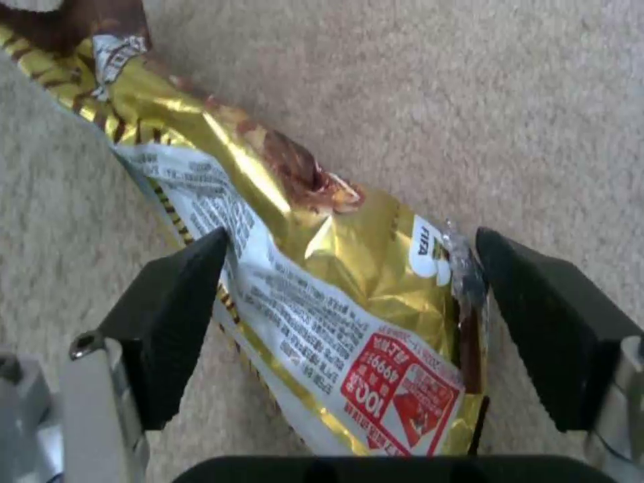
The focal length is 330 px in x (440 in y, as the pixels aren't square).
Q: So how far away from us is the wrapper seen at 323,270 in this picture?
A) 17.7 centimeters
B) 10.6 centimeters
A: B)
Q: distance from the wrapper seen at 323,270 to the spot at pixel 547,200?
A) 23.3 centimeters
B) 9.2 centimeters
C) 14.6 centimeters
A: B)
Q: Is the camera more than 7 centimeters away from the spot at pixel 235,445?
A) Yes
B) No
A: A)
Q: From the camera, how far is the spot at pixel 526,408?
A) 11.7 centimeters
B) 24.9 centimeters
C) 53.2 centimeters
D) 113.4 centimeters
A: A)
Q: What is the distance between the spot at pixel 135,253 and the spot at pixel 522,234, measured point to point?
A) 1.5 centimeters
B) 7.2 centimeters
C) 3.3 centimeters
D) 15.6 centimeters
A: D)
